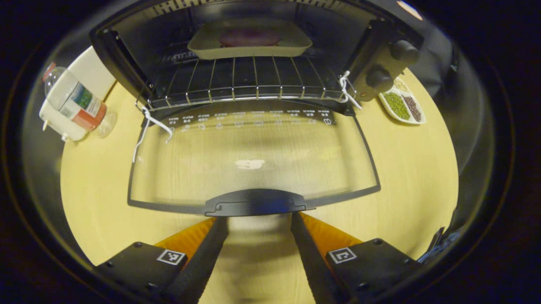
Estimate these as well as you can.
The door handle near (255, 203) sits 111 millimeters from the camera.
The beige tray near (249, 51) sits 153 millimeters from the camera.
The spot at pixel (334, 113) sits 204 millimeters from the camera.
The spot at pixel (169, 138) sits 169 millimeters from the camera.
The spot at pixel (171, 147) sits 168 millimeters from the camera.
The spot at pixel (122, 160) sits 156 millimeters from the camera.
